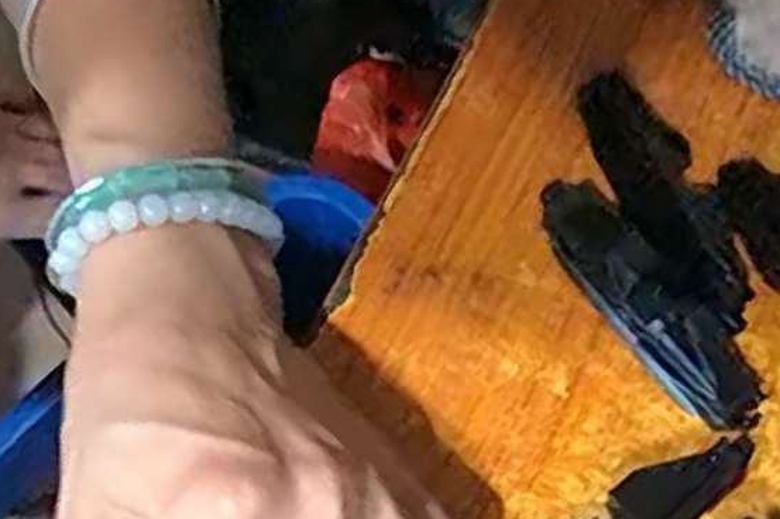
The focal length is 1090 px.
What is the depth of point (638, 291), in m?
0.282
